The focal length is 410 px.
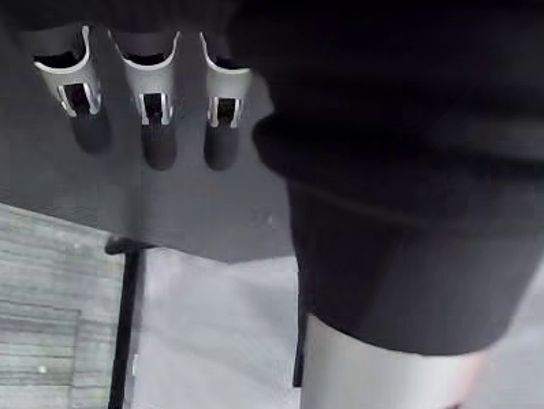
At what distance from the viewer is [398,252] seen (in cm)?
6.3

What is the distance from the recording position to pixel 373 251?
0.064m

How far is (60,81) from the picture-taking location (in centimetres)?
12.6

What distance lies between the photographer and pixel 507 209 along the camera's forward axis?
58 mm

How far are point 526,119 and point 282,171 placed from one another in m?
0.034

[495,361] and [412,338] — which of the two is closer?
[412,338]

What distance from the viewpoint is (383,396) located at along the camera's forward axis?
7.7 cm

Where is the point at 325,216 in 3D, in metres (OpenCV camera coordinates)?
(0.009, 0.002, 0.067)

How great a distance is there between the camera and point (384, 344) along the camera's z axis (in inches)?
2.81

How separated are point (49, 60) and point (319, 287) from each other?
0.315 ft

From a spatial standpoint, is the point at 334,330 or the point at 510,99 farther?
the point at 334,330

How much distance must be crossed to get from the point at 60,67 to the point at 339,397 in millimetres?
114

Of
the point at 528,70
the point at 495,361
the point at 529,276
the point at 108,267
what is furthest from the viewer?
the point at 108,267

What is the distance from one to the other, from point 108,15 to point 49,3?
0.034 feet

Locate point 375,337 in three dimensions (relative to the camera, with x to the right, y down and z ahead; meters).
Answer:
(0.017, 0.023, 0.071)

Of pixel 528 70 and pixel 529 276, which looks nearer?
pixel 528 70

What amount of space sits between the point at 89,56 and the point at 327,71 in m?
0.092

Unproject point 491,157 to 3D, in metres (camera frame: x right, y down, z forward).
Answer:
(0.029, -0.006, 0.058)

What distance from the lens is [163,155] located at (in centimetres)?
16.5

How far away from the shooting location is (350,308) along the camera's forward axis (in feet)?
0.233

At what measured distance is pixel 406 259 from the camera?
0.207 feet

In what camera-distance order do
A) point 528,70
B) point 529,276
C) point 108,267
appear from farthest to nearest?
point 108,267
point 529,276
point 528,70

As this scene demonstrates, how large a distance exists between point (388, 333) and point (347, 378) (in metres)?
0.015
